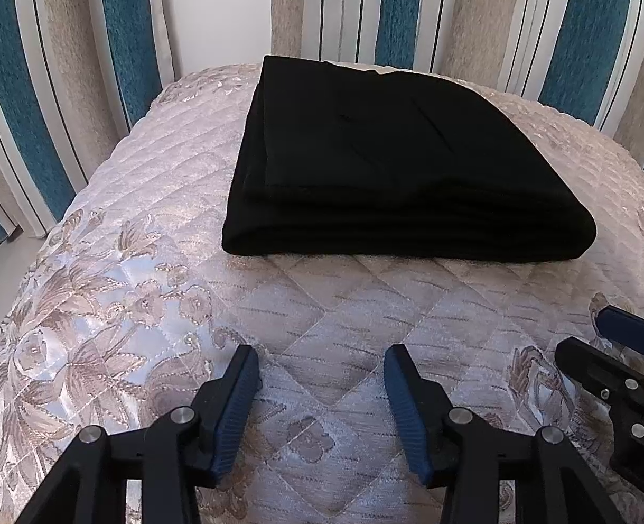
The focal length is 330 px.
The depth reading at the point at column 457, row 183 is fourteen centimetres.
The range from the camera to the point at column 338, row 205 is fourteen centimetres.
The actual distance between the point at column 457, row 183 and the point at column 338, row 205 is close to six centimetres.
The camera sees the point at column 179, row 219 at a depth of seventeen centimetres.
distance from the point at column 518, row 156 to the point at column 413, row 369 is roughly sixteen centimetres
